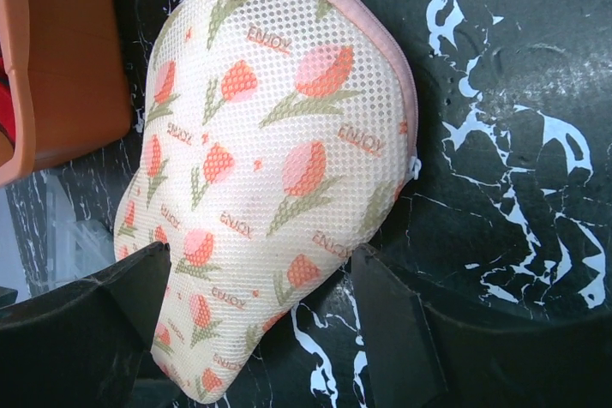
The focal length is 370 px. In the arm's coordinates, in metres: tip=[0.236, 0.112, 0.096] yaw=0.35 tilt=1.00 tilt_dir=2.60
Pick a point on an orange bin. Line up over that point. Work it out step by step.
Orange bin: pixel (58, 31)
Spot straight below the gripper: (322, 231)
Offset right in the image ~ -0.236 m
Offset up in the image ~ 0.132 m
Image right, in the arm's axes = (cos(yaw), sin(yaw)) = (cos(0.35), sin(0.35)) = (0.939, 0.343)
Image up, in the arm's axes = (-sin(yaw), cos(yaw)) = (-0.343, 0.939)
Move = offset right * image right + offset up * image up = -0.236 * (0.939, 0.343) + 0.132 * (-0.343, 0.939) = (-0.267, 0.043) m
Goal = tip + move = (0.236, 0.112) + (-0.267, 0.043) = (-0.031, 0.155) m
Length of the move = sqrt((-0.267)**2 + 0.043**2) = 0.270 m
Already lined up (within 0.02 m)? 0.270 >= 0.02, so no
